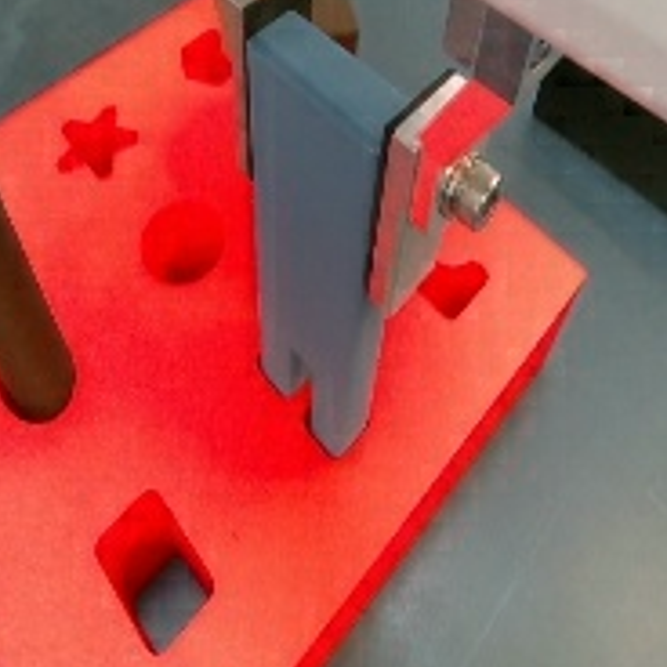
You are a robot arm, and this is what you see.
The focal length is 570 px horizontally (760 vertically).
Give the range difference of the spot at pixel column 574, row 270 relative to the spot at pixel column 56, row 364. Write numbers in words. Five centimetres.
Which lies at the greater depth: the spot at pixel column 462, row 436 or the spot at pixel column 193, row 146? The spot at pixel column 193, row 146.
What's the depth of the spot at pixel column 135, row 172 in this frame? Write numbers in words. Twenty-five centimetres.
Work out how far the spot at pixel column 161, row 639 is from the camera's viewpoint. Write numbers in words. Twenty-one centimetres.
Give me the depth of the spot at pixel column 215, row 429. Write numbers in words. Twenty centimetres.
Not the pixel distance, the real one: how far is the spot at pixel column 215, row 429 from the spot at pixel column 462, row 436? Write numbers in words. Nine centimetres.
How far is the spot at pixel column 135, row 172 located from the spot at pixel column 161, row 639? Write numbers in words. Fifteen centimetres.
